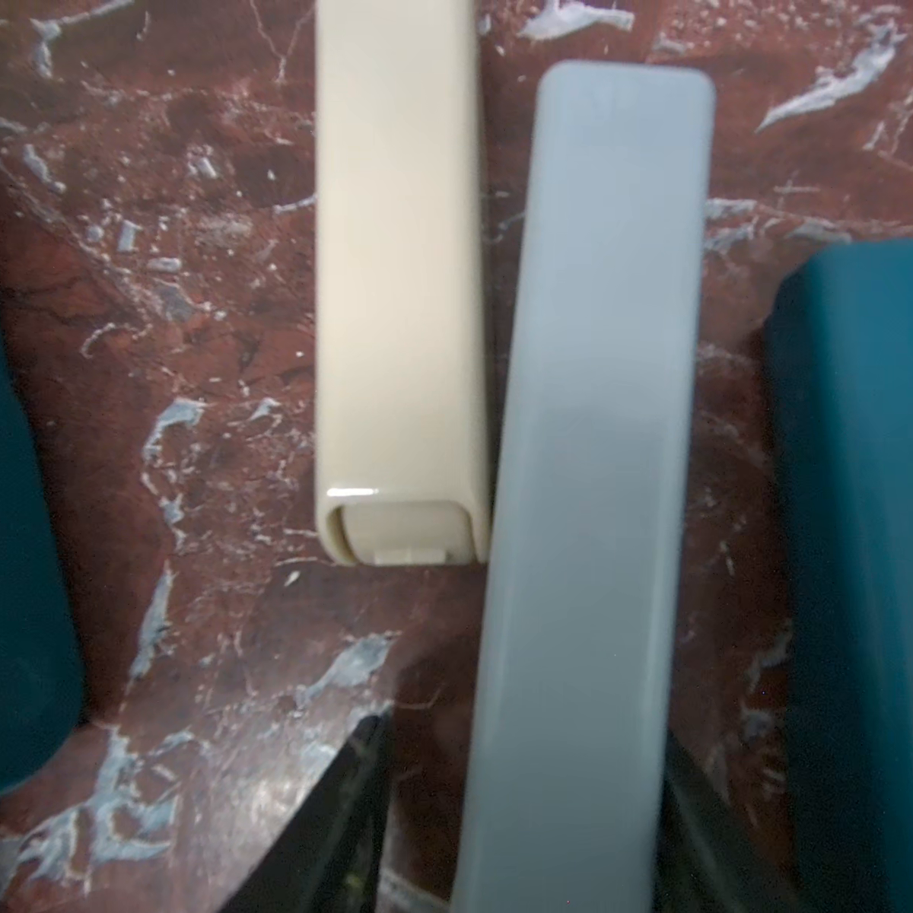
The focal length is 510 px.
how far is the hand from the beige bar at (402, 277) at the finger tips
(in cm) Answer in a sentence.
The gap from the gripper tips to the beige bar at (402, 277) is around 7.9 cm.

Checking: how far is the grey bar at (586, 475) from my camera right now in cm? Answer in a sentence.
By my estimate, the grey bar at (586, 475) is 7.3 cm from the camera.

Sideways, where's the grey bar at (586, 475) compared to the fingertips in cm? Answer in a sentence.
The lateral move that lines the hand up with the grey bar at (586, 475) is 1.1 cm to the right.

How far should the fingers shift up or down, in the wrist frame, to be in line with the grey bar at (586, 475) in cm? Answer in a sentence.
For the arm to point straight at the grey bar at (586, 475), its up/down shift in the gripper's own frame is 5.3 cm up.

